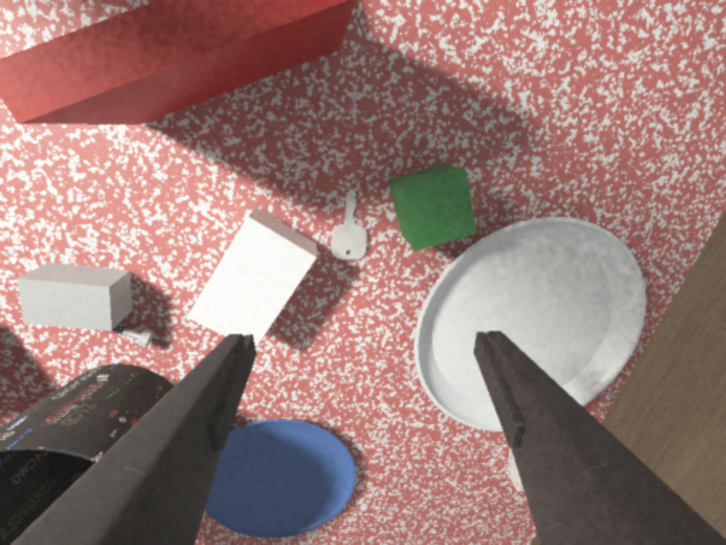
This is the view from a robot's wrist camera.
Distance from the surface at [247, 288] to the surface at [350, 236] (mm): 83
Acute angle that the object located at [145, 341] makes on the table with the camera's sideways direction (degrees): 26
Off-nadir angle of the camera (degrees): 22
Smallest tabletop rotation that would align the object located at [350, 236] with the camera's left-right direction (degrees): 86
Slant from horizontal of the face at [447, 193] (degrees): 0
